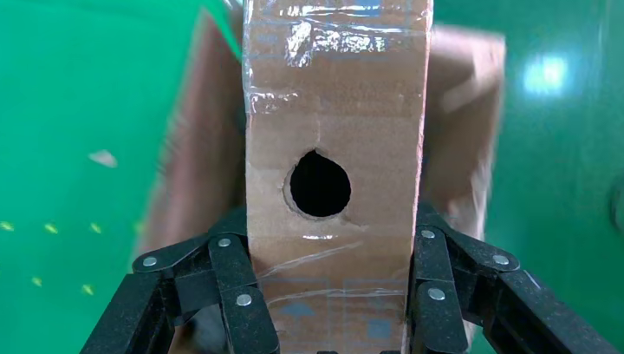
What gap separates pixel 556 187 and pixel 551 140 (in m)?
0.065

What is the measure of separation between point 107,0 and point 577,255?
735 millimetres

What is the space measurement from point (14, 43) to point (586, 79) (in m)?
0.777

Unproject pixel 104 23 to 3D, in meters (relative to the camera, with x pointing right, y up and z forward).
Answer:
(-0.280, 0.206, 0.509)

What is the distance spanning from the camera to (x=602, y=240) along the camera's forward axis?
52.1 cm

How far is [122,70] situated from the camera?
1.676 feet

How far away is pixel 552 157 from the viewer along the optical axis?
516mm

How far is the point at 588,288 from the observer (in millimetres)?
525

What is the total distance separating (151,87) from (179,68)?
4.7 cm

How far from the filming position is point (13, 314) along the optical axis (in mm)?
513

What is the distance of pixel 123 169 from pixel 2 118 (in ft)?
0.585

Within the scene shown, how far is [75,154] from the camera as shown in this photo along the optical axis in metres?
0.512

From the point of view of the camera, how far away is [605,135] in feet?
1.689

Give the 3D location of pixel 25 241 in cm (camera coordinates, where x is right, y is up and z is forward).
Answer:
(-39.0, -8.8, 51.1)

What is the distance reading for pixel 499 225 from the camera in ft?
1.708

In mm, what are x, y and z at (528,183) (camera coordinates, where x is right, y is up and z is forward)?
(299, -9, 518)

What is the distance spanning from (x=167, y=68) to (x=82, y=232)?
9.91 inches

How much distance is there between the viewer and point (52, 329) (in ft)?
1.686
